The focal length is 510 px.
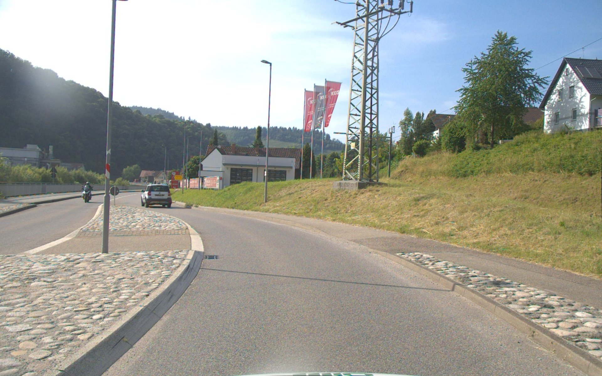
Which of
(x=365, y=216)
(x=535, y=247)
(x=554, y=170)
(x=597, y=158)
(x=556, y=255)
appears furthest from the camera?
(x=554, y=170)

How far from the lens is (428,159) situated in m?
79.5

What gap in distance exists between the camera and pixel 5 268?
7.77 metres

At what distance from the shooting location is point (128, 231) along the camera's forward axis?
15.4 metres

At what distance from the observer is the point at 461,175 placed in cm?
5803

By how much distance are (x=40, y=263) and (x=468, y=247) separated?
877 centimetres

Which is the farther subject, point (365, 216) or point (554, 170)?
point (554, 170)

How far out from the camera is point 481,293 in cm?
672

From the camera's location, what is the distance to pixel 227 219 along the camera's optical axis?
21640mm

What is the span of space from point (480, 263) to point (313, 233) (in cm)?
723

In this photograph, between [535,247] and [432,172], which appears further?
[432,172]

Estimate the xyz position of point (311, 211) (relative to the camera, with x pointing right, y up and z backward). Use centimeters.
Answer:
(28, -117, -2381)

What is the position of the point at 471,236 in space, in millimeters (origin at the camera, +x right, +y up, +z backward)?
(4179, -1244, -12776)

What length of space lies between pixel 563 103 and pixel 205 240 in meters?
59.3

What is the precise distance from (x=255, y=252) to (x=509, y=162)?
40.8 m

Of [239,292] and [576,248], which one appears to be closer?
[239,292]

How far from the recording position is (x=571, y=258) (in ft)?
30.8

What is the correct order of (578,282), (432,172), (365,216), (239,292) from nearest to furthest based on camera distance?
(239,292) → (578,282) → (365,216) → (432,172)

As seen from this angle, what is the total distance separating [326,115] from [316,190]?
10717 mm

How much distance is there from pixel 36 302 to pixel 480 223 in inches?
450

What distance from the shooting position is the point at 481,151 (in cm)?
5727

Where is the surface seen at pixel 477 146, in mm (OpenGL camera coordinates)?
(22574, 4873, -66599)

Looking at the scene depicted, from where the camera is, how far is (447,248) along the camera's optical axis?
11536 millimetres
